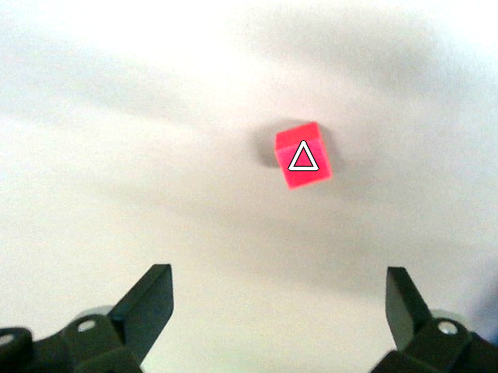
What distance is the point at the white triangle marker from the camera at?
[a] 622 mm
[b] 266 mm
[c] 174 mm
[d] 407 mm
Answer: b
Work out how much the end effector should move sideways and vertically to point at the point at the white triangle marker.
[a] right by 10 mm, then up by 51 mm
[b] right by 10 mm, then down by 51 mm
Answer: a
